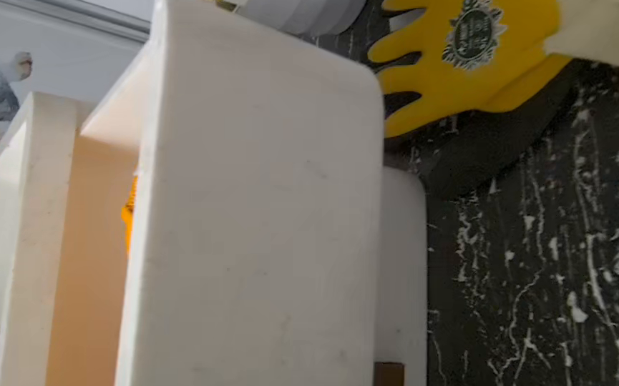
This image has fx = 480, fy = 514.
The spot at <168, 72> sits 5 inches from the camera.
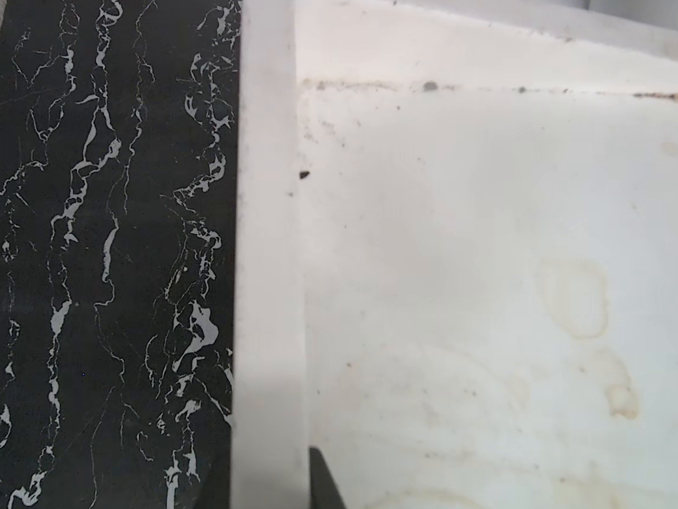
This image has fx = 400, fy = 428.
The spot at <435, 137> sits 5 inches from the camera.
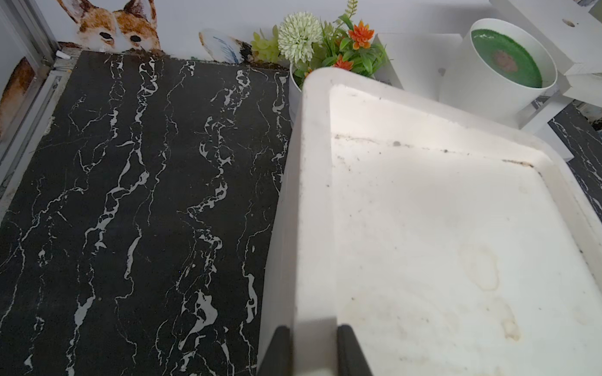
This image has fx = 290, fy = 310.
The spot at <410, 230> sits 6 inches from the camera.
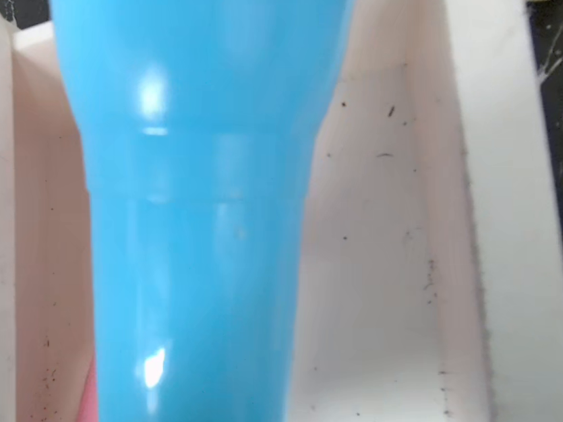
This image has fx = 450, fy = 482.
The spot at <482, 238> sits 4 inches from the camera.
